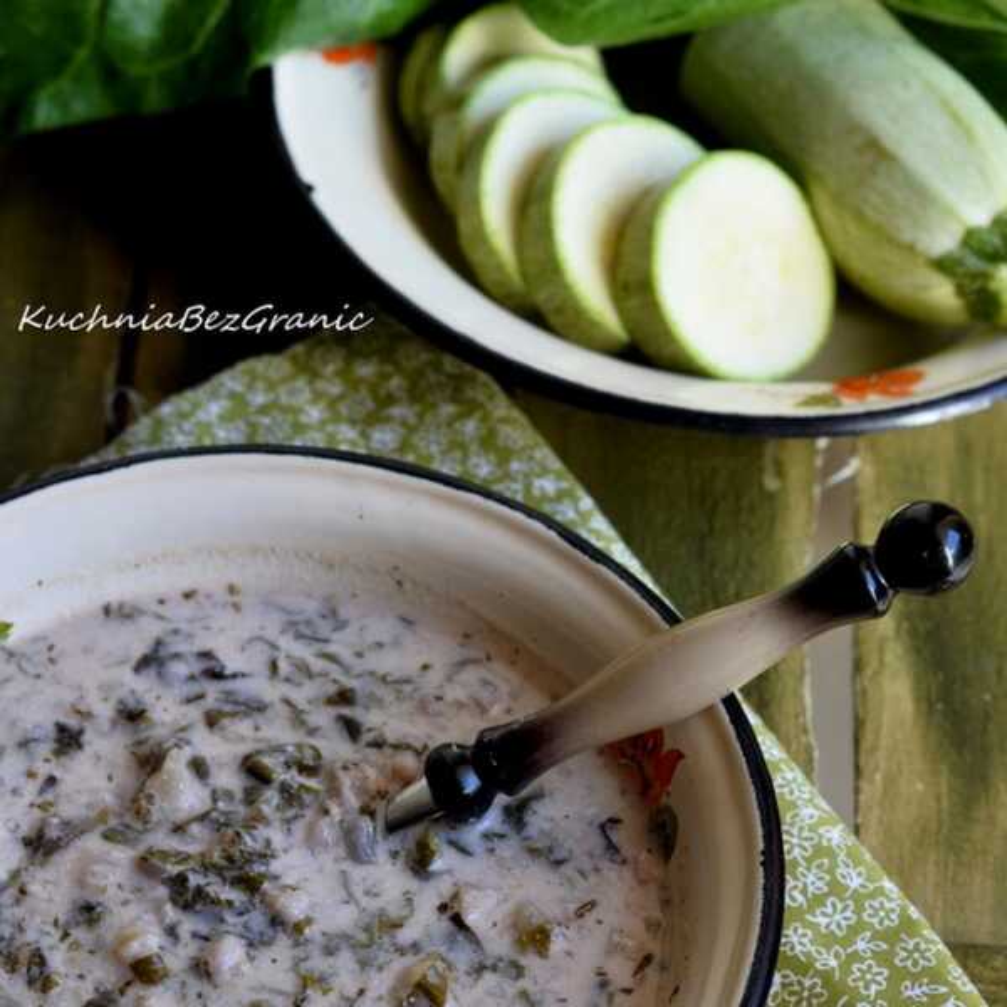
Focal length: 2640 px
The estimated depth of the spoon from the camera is 47.0cm.
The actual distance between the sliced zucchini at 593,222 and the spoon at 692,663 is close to 16.0cm.
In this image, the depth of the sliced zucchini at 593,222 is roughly 60.0cm.
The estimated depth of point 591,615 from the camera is 51.3cm.
